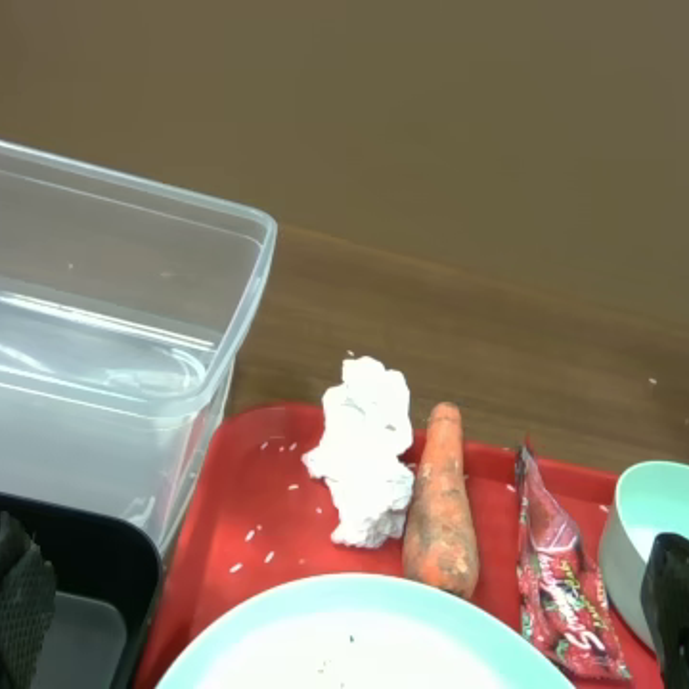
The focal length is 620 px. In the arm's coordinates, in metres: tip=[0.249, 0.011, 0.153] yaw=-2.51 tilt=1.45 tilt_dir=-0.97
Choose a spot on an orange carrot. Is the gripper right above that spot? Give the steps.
Orange carrot: at (443, 542)
Spot straight below the gripper: below the picture
Error right in the picture ~ 0.080 m
Error up in the picture ~ 0.125 m
Picture right, in the arm's axes = (cos(yaw), sin(yaw)) = (cos(-2.51), sin(-2.51)) = (-0.807, -0.590)
Picture up, in the arm's axes = (-sin(yaw), cos(yaw)) = (0.590, -0.807)
Move = error right * picture right + error up * picture up = 0.080 * (-0.807, -0.590) + 0.125 * (0.590, -0.807) = (0.009, -0.148) m
Target = tip + move = (0.249, 0.011) + (0.009, -0.148) = (0.258, -0.137) m
Length of the move = sqrt(0.009**2 + (-0.148)**2) = 0.148 m
Lined up (within 0.02 m)? 0.148 >= 0.02, so no
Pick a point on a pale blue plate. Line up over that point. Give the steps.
Pale blue plate: at (349, 630)
Spot straight below the gripper: below the picture
Error right in the picture ~ 0.043 m
Error up in the picture ~ 0.091 m
Picture right, in the arm's axes = (cos(yaw), sin(yaw)) = (cos(-2.51), sin(-2.51)) = (-0.807, -0.590)
Picture up, in the arm's axes = (-sin(yaw), cos(yaw)) = (0.590, -0.807)
Move = error right * picture right + error up * picture up = 0.043 * (-0.807, -0.590) + 0.091 * (0.590, -0.807) = (0.019, -0.099) m
Target = tip + move = (0.249, 0.011) + (0.019, -0.099) = (0.268, -0.088) m
Length of the move = sqrt(0.019**2 + (-0.099)**2) = 0.101 m
Lined up to begin with (within 0.02 m)? 0.101 >= 0.02, so no
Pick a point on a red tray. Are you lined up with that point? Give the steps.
Red tray: at (259, 498)
Spot straight below the gripper: below the picture
Error right in the picture ~ -0.002 m
Error up in the picture ~ 0.161 m
Picture right, in the arm's axes = (cos(yaw), sin(yaw)) = (cos(-2.51), sin(-2.51)) = (-0.807, -0.590)
Picture up, in the arm's axes = (-sin(yaw), cos(yaw)) = (0.590, -0.807)
Move = error right * picture right + error up * picture up = -0.002 * (-0.807, -0.590) + 0.161 * (0.590, -0.807) = (0.097, -0.129) m
Target = tip + move = (0.249, 0.011) + (0.097, -0.129) = (0.346, -0.118) m
Length of the move = sqrt(0.097**2 + (-0.129)**2) = 0.161 m
Lined up (within 0.02 m)? 0.161 >= 0.02, so no
